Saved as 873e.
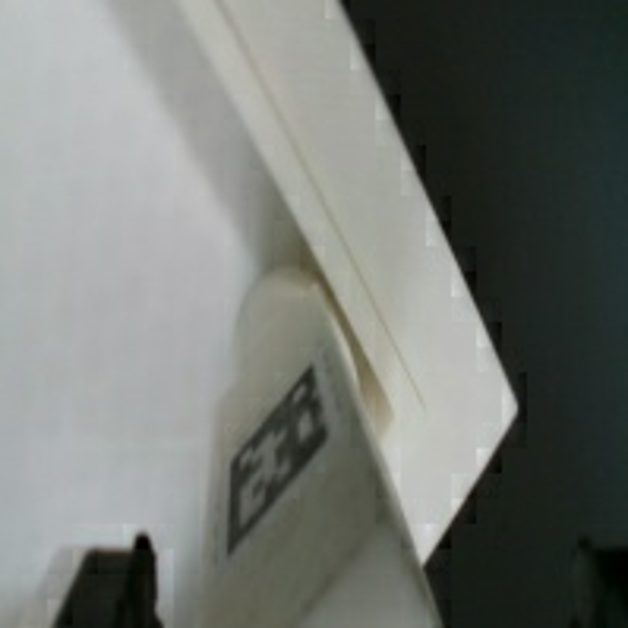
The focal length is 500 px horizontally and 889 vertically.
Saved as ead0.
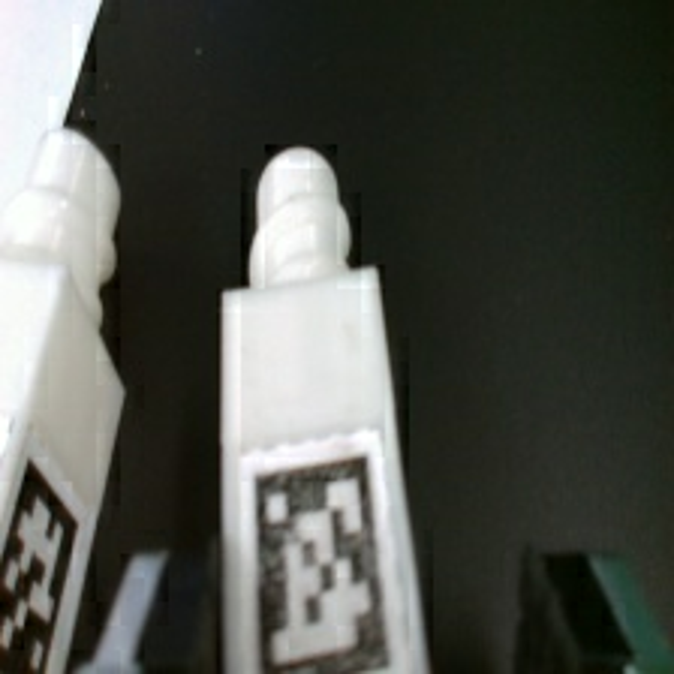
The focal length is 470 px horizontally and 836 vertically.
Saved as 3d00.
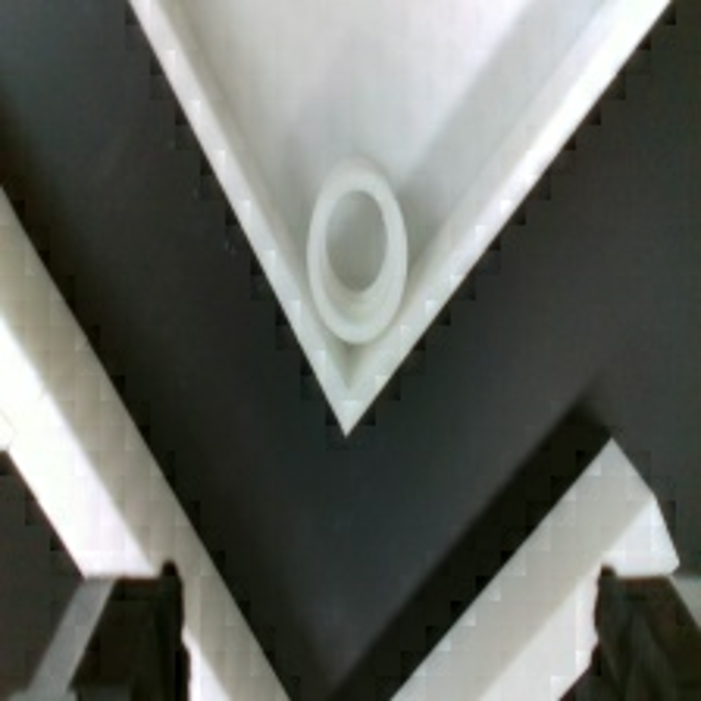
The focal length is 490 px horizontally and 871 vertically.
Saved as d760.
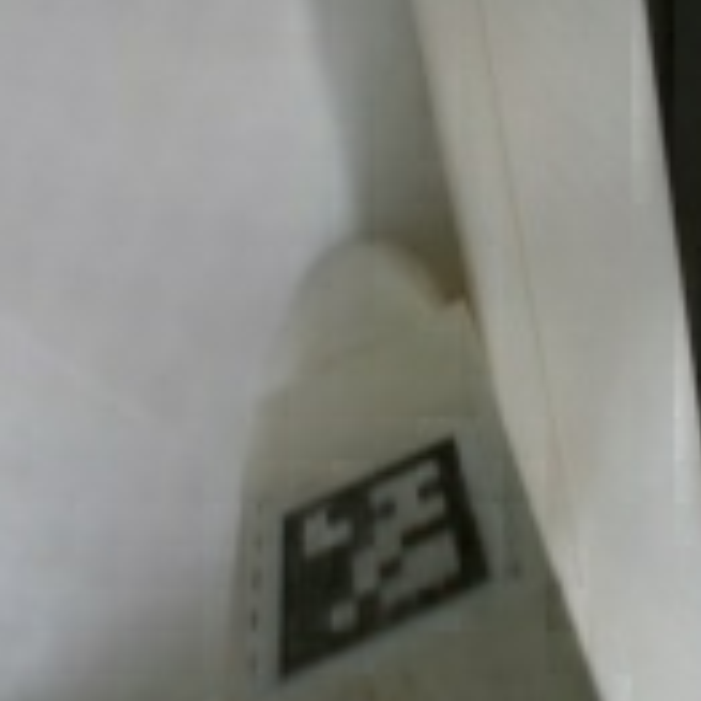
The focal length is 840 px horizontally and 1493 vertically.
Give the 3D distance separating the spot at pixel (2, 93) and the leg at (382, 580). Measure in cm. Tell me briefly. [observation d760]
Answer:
Roughly 8.2 centimetres.
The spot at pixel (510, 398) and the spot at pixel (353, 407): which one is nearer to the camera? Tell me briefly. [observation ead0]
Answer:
The spot at pixel (353, 407), it seems.
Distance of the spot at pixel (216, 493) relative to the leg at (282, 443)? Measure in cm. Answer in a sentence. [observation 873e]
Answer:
They're about 1.7 centimetres apart.
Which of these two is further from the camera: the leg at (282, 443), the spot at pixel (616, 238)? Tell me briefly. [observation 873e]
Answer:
the spot at pixel (616, 238)
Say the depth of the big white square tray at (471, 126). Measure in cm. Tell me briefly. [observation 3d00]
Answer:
Looks like 18.0 centimetres.
